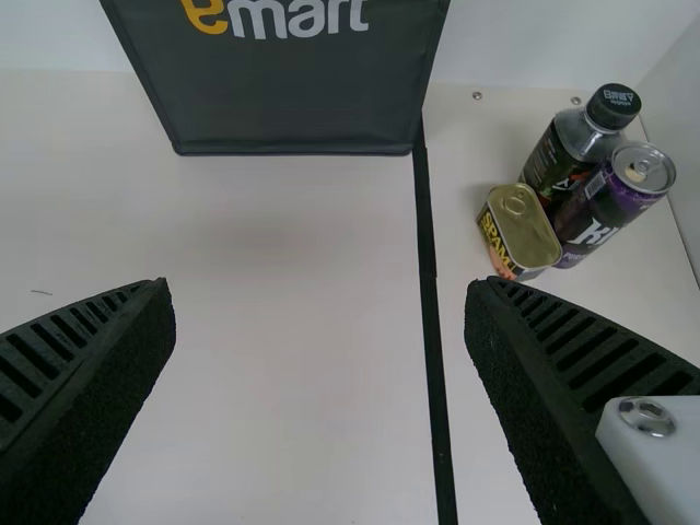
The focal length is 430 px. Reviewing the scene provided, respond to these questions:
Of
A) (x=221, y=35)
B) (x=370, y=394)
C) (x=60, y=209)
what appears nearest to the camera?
(x=221, y=35)

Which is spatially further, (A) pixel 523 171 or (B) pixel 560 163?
(A) pixel 523 171

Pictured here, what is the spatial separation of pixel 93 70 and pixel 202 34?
1.031 ft

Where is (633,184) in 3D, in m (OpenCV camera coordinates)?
(0.234, -0.064, 0.352)

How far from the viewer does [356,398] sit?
1.350 feet

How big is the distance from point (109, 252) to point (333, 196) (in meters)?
0.254

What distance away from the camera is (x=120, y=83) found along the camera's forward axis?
0.568 metres

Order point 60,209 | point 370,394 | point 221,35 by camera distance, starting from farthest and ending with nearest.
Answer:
1. point 60,209
2. point 370,394
3. point 221,35

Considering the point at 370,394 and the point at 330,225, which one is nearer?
the point at 370,394

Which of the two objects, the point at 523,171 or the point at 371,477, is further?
the point at 523,171

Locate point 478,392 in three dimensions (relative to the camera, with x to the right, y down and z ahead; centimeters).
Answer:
(12.5, 12.8, 42.0)

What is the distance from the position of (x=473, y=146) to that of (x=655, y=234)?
0.243 metres

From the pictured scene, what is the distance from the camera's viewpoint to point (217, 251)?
1.547 feet

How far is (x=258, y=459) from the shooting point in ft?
1.260

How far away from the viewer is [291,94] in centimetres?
43.2

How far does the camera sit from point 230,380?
413 millimetres

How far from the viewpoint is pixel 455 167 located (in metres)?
0.536

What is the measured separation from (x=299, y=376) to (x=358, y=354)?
2.43 inches

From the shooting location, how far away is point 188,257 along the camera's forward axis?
467mm

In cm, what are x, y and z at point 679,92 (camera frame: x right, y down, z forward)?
(40.8, -21.0, 52.7)

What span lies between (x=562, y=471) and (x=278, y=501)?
0.366m

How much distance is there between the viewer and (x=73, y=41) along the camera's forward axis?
1.752 feet

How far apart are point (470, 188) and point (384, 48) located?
0.206 m
